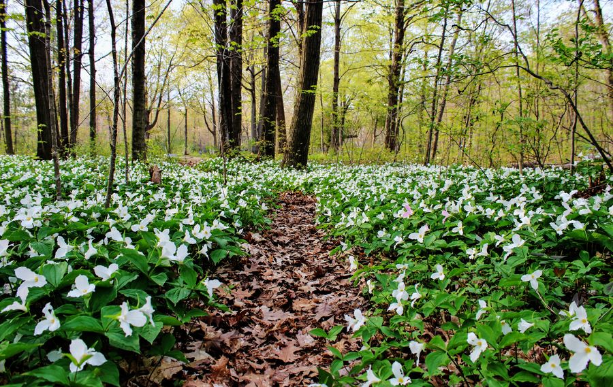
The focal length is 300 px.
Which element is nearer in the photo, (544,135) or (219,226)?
(219,226)

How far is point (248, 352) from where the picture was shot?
2.09 metres

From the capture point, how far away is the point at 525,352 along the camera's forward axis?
136 cm

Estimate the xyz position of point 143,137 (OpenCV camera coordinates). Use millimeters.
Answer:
(-4374, -1516, 8164)

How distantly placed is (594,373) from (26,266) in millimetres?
2709

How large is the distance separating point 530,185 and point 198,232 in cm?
416

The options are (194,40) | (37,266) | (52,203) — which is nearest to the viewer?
(37,266)

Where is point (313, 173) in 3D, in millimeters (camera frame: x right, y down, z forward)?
(205, -586, 8734)

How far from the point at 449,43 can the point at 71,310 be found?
14099 mm

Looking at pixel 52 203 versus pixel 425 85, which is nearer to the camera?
pixel 52 203

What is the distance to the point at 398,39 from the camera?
11531 millimetres

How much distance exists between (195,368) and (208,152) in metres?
10.5

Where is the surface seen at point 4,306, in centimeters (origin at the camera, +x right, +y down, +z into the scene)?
(-137, 51, 138)

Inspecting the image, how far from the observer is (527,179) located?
4.55 metres

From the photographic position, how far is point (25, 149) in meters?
16.9

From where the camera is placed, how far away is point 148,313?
4.32ft

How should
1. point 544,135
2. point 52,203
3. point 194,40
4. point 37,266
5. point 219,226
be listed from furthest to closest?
point 194,40 → point 544,135 → point 52,203 → point 219,226 → point 37,266

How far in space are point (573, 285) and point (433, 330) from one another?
901mm

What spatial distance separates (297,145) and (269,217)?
5139mm

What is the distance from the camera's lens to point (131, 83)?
690cm

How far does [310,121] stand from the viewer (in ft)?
32.7

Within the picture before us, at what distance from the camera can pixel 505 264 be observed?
80.4 inches

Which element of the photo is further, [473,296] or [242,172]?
[242,172]
